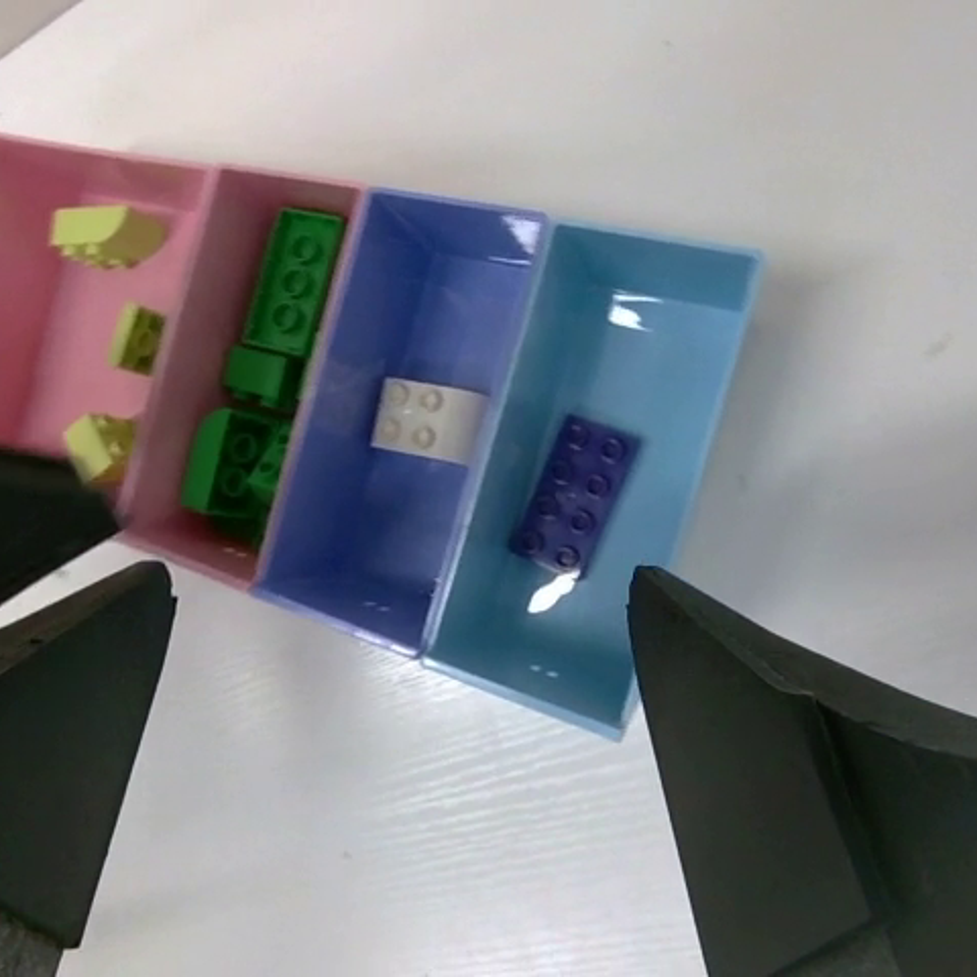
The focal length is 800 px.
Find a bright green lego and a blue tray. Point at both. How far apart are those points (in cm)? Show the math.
Bright green lego: pixel (302, 249), depth ~ 36.1 cm
Blue tray: pixel (638, 324), depth ~ 33.8 cm
Gap across the image ~ 15.1 cm
Depth gap = 36.1 - 33.8 = 2.3 cm
Distance = sqrt(gap across the image**2 + depth gap**2) = sqrt(15.1**2 + 2.3**2) = 15.3 cm
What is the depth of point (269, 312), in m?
0.364
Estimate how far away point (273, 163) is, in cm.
41.4
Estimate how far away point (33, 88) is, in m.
0.479
